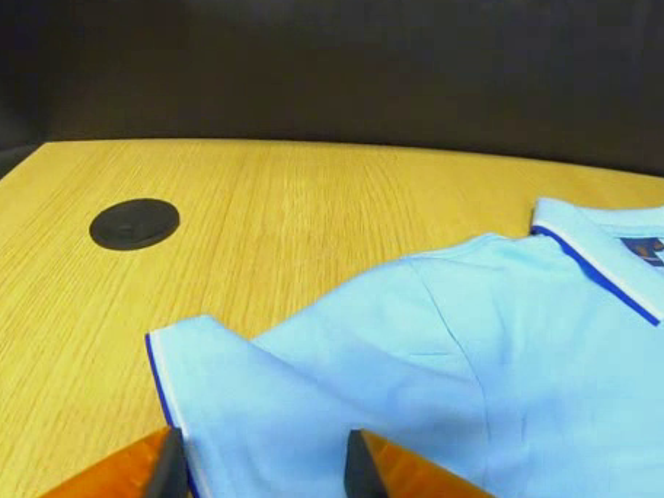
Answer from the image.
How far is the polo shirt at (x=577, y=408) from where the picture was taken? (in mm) 169 mm, roughly.
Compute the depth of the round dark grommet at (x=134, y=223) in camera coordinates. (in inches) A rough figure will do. 10 in or so.
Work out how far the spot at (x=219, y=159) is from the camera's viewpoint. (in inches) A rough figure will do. Around 13 in.
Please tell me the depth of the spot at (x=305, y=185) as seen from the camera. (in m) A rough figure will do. About 0.31 m.
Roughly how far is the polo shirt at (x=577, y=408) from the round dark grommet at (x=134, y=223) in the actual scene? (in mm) 258 mm
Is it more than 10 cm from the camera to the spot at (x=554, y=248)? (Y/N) Y
